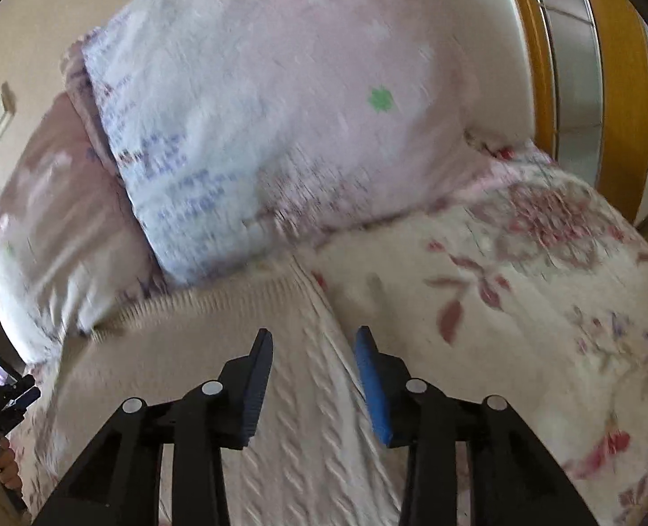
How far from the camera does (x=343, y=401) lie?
0.168 m

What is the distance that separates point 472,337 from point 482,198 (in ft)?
0.582

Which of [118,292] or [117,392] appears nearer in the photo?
[117,392]

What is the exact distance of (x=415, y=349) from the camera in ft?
0.594

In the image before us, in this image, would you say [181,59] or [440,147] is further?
[440,147]

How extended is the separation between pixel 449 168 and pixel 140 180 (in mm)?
337

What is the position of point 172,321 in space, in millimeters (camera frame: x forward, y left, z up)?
(275, 172, -67)

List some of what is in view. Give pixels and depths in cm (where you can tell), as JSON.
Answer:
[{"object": "wooden headboard", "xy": [618, 110]}, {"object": "cream cable-knit sweater", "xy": [306, 422]}, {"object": "floral bedsheet", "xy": [538, 333], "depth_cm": 14.9}]

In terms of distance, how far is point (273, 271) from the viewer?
294mm

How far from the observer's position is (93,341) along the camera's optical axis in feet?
0.973

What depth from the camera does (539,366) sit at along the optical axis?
13.3cm

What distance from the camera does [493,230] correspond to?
23.4cm

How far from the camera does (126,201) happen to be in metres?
0.278

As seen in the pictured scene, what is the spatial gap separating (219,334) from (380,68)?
0.936 feet

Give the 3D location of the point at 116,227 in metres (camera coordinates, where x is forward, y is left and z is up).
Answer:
(0.272, 0.261, 0.046)

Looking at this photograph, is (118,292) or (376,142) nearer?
(376,142)

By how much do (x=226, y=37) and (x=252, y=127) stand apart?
95 millimetres

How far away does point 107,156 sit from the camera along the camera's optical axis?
0.790ft
